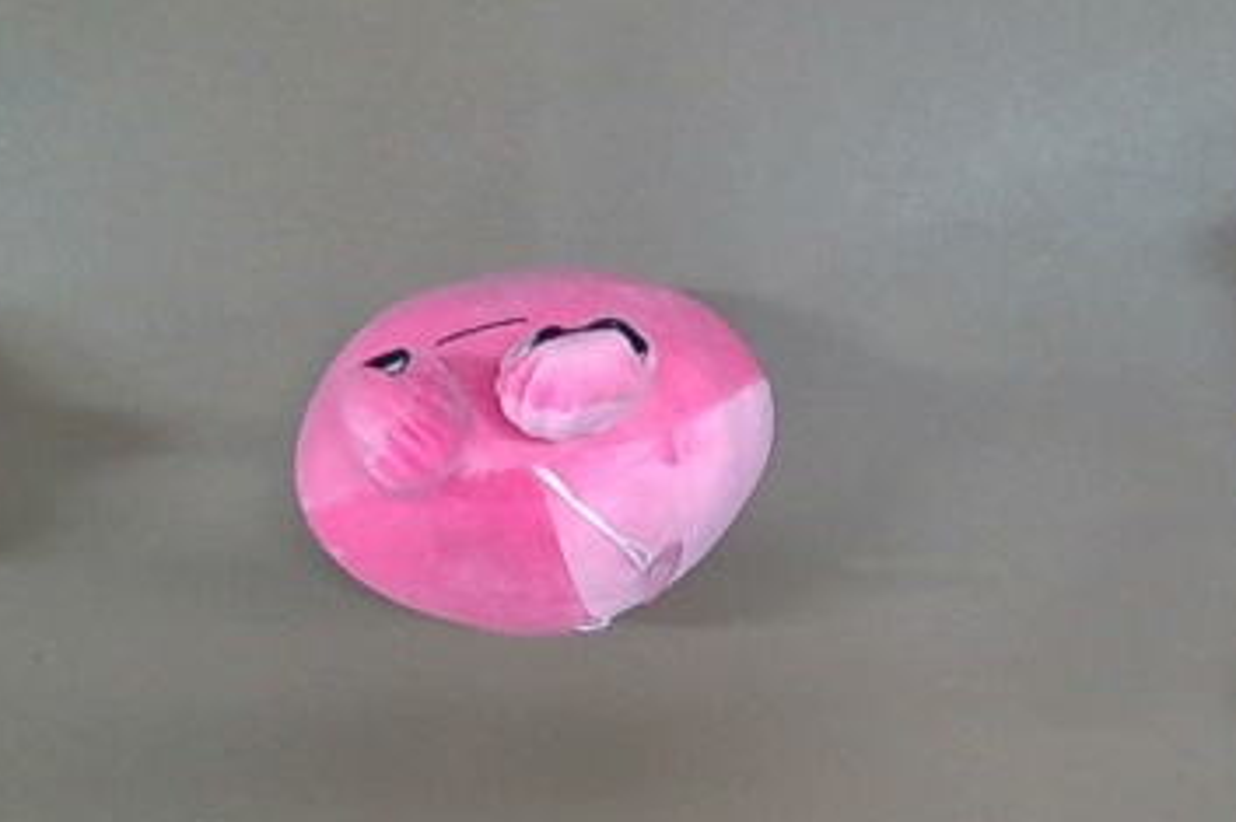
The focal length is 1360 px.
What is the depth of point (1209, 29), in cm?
59.1
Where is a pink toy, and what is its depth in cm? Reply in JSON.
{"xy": [530, 445], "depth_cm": 47.5}
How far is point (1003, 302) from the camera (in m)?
0.613
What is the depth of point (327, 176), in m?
0.609
